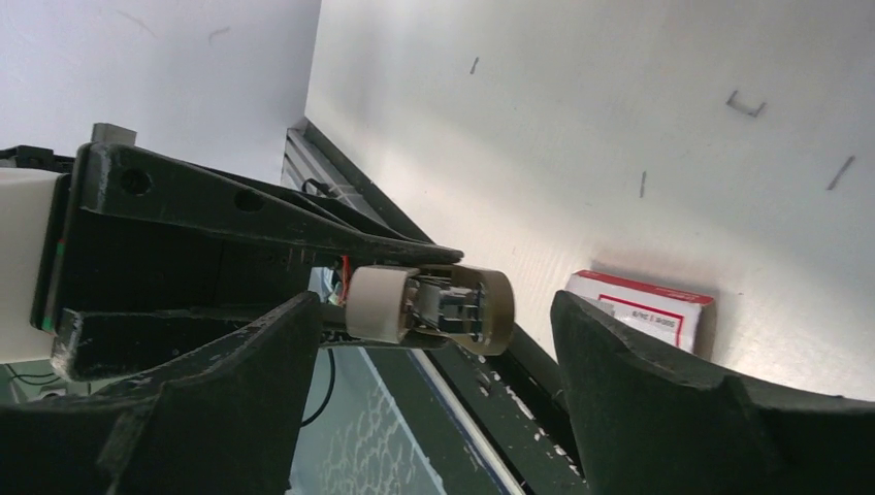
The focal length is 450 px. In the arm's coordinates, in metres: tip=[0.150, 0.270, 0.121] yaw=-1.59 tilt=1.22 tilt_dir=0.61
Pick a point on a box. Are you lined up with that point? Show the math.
Box: pixel (660, 309)
Going straight down, the gripper lands at: (629, 281)
Gap right in the image ≈ 0.019 m
Gap up in the image ≈ -0.011 m
Image right, in the arm's axes = (cos(yaw), sin(yaw)) = (cos(-1.59), sin(-1.59)) = (-0.019, -1.000)
Image up, in the arm's axes = (-sin(yaw), cos(yaw)) = (1.000, -0.019)
Move = gap right × image right + gap up × image up = 0.019 × (-0.019, -1.000) + (-0.011) × (1.000, -0.019) = (-0.011, -0.019) m
New position = tip + move = (0.150, 0.270) + (-0.011, -0.019) = (0.139, 0.251) m
Length of the move = √((-0.011)² + (-0.019)²) = 0.022 m
Lined up (within 0.02 m)? 0.022 ≥ 0.02, so no
